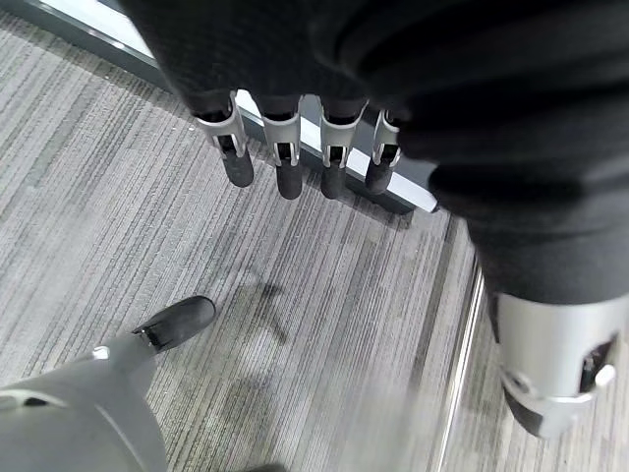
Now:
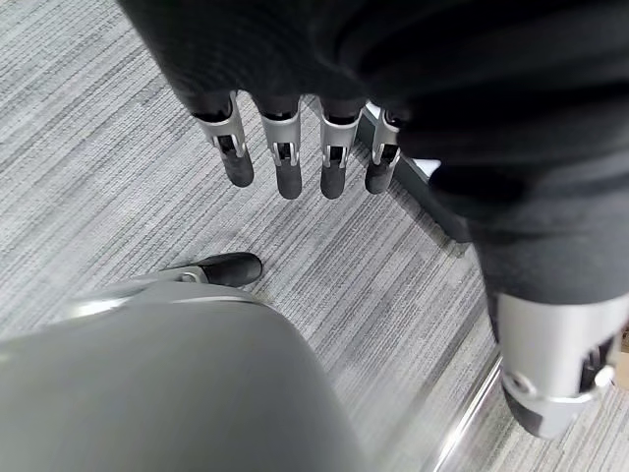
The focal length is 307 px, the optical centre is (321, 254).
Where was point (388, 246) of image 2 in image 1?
[336, 241]
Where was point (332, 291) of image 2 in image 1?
[295, 303]
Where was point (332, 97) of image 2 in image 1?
on the gripper
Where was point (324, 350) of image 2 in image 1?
[307, 364]
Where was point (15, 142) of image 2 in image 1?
out of view
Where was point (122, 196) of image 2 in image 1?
[42, 284]
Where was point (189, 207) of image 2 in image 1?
[118, 272]
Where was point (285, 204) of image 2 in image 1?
[218, 234]
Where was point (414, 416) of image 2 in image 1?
[416, 394]
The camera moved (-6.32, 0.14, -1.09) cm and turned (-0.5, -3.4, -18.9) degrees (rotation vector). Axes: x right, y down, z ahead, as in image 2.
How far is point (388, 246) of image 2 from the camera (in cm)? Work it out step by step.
In image 1: (336, 241)
Lens distortion: small
Without the rotation = (336, 241) rotated by (0.5, 3.4, 18.9) degrees = (358, 247)
Disparity in x = 358 - 388 = -30 px
Pixels from centre = 358 - 321 = 37 px
Depth = (focal length * move right - pixels from centre * move ahead) / disparity = (307 * (-6.32) - 37 * (-1.09)) / (-30) = (-1940.24 - (-40.33)) / (-30) = -1899.91 / (-30) = 63.3 cm
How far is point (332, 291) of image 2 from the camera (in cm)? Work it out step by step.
In image 1: (295, 303)
Lens distortion: small
Without the rotation = (295, 303) rotated by (0.5, 3.4, 18.9) degrees = (299, 292)
Disparity in x = 299 - 332 = -33 px
Pixels from centre = 299 - 321 = -22 px
Depth = (focal length * move right - pixels from centre * move ahead) / disparity = (307 * (-6.32) - (-22) * (-1.09)) / (-33) = (-1940.24 - 23.98) / (-33) = -1964.22 / (-33) = 59.5 cm
